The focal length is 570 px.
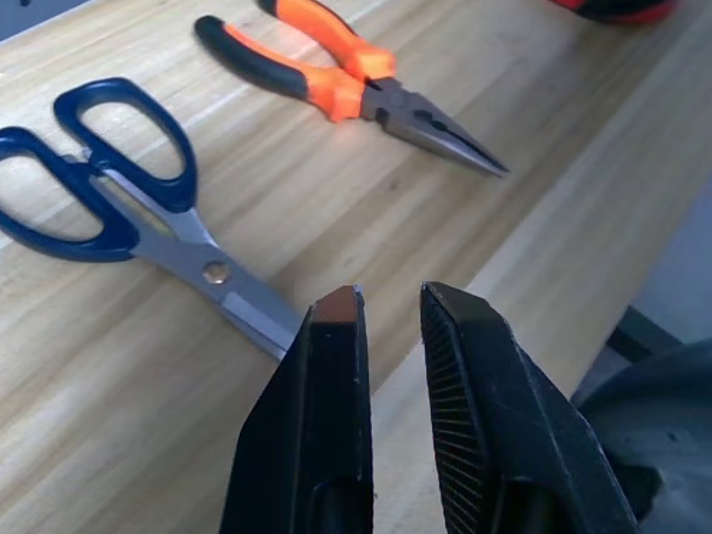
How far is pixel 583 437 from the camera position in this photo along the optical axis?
0.067m

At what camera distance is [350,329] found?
0.081m

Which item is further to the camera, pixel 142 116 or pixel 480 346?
pixel 142 116

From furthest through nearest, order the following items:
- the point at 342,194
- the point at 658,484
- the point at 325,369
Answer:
1. the point at 658,484
2. the point at 342,194
3. the point at 325,369

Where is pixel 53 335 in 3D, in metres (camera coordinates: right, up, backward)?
(-0.103, -0.023, -0.189)

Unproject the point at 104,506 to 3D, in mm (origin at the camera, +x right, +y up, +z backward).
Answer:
(-74, -71, -164)

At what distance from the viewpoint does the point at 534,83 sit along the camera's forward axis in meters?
0.288

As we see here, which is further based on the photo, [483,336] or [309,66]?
[309,66]

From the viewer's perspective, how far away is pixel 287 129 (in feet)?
0.827

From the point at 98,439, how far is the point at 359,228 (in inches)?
4.75

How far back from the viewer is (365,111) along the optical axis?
9.98 inches

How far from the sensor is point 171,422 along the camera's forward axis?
0.179 m

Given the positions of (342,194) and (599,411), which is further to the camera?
(599,411)

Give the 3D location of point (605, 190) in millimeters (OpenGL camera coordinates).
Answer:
(112, 35, -257)

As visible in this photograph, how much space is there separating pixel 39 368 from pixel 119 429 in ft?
0.116

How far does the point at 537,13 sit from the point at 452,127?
0.127m

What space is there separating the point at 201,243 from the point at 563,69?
0.211 metres

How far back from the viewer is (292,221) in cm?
22.7

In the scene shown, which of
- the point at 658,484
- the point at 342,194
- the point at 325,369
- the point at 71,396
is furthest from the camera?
the point at 658,484

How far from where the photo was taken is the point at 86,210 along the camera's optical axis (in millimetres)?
216

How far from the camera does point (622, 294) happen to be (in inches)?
9.02

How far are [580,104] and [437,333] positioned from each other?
0.237 meters

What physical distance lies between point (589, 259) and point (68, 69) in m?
0.244
